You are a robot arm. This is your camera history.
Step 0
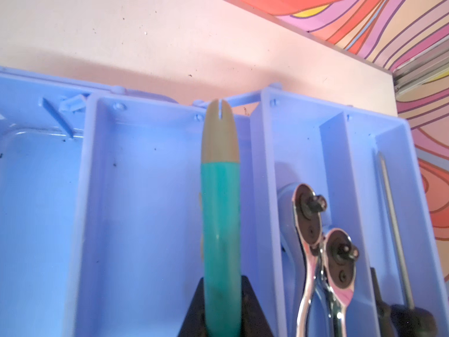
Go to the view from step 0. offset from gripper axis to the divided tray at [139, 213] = Left by 0.049m / up by 0.013m.
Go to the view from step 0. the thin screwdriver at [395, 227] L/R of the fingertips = Right.
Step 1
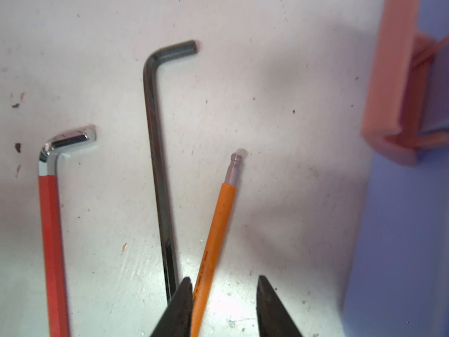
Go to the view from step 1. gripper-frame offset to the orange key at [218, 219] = Left by 0.000m / up by 0.001m / forward by 0.046m.
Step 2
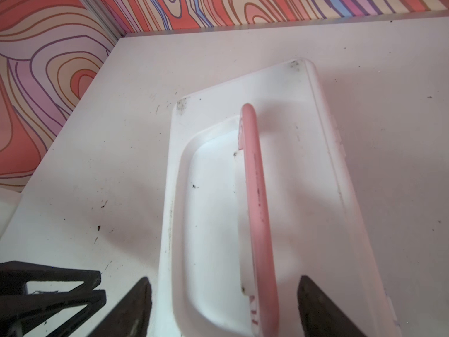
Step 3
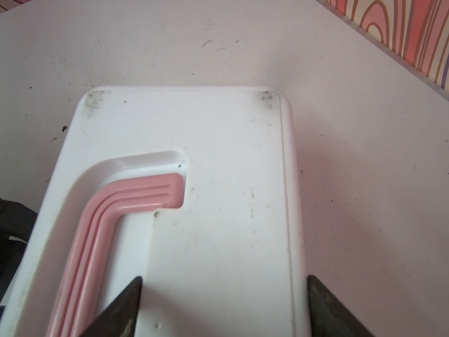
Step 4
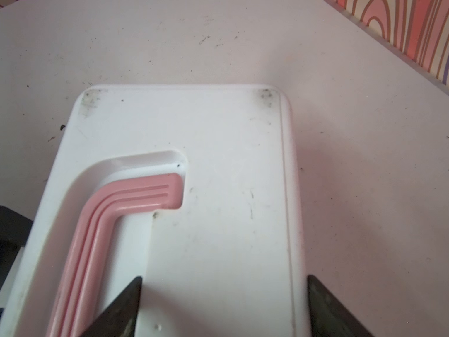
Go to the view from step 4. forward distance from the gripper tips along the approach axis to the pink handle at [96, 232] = 0.013m.
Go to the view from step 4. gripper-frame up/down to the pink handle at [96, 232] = Up by 0.022m.
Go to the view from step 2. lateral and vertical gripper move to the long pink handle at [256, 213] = Right by 0.020m / up by 0.024m.
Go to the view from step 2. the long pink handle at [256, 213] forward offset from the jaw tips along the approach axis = 0.023m.
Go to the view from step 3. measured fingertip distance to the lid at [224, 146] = 0.066m.
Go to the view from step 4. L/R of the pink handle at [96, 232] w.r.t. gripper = Left.
